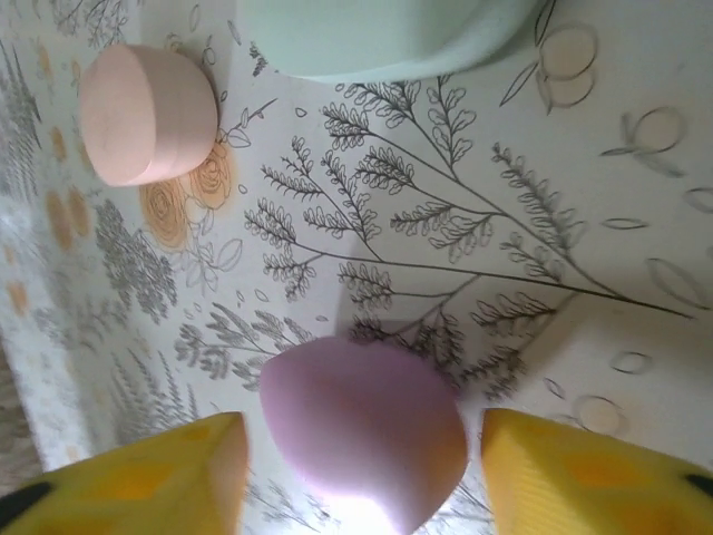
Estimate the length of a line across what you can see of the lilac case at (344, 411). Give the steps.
Real size ~ 5.4 cm
Edge pixels: (262, 368), (462, 473)
Size in pixels = sqrt((462 - 262)**2 + (473 - 368)**2) = 226 px
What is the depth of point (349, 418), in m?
0.090
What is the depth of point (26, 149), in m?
0.288
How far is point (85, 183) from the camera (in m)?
0.235
